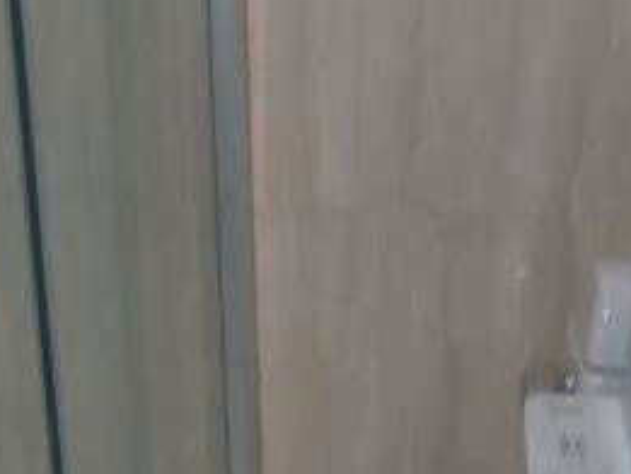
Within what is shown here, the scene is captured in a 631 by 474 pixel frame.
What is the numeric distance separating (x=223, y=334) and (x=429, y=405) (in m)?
0.300

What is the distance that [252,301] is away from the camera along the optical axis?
2.297 feet

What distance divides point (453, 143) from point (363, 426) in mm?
267

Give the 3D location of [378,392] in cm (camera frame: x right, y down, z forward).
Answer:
(7.3, 13.5, 90.6)

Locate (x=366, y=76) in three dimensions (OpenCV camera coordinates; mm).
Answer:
(57, -132, 870)

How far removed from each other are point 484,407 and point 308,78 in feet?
1.132

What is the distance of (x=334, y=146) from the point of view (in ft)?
2.903

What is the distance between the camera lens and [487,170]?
858 mm

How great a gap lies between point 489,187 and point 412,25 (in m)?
0.157

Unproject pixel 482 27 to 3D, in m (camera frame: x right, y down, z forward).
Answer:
(0.180, -0.171, 0.842)

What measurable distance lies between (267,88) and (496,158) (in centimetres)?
25.8

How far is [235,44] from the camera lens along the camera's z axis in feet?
2.382

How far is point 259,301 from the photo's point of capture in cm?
91.5

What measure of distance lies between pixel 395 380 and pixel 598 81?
0.343 meters

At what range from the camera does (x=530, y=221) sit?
2.821ft

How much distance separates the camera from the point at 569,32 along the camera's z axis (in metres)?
0.828

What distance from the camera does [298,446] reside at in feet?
3.040

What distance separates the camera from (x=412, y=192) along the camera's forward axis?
87.5cm
